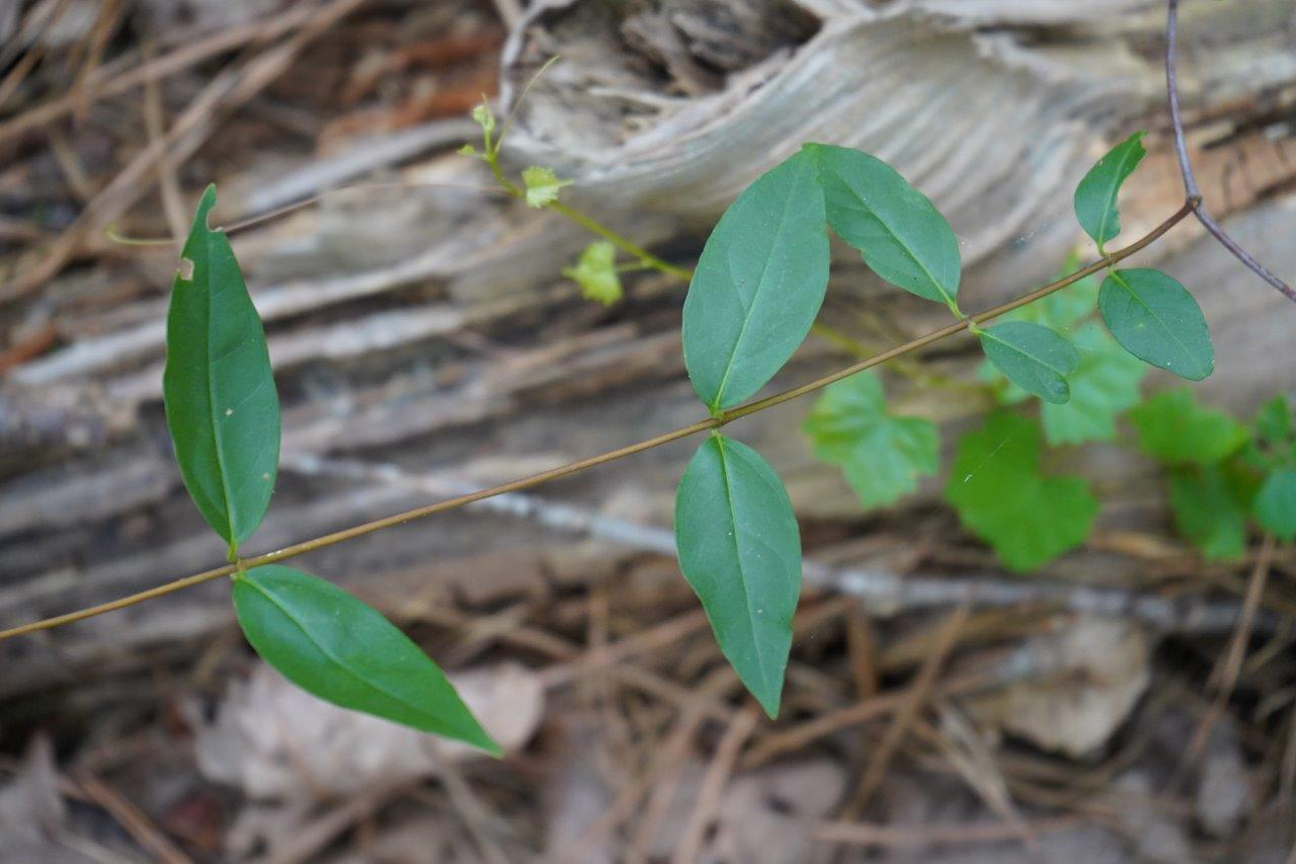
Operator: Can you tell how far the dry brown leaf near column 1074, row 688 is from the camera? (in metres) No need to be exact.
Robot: 0.28 metres or so.
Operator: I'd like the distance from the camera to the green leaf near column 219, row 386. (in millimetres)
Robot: Maybe 178 millimetres.
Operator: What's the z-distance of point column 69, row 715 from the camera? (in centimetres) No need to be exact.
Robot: Maybe 31 centimetres.
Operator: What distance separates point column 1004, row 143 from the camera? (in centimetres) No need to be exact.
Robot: The camera is 23 centimetres from point column 1004, row 143.
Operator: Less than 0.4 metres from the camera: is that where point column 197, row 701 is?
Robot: yep
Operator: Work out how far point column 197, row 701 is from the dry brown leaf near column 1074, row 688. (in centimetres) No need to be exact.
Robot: It comes to 18 centimetres.
